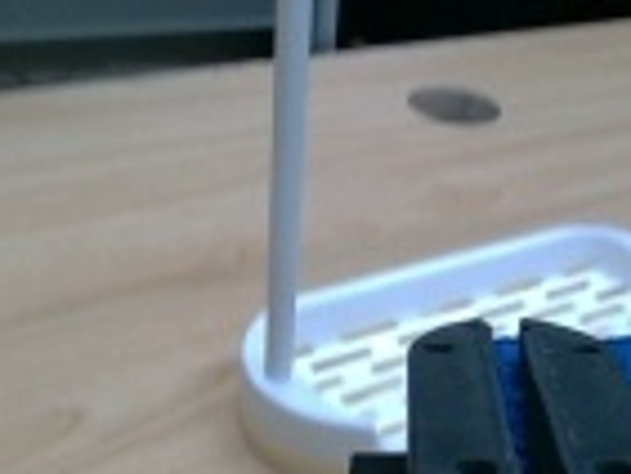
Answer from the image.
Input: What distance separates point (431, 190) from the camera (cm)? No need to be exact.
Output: 43 centimeters
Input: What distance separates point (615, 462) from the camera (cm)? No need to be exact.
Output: 8 centimeters
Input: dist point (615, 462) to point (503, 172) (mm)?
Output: 385 millimeters
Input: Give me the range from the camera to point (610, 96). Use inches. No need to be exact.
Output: 22 inches
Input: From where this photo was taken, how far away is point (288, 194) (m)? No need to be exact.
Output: 0.24 meters
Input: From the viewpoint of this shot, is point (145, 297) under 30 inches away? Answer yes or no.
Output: yes
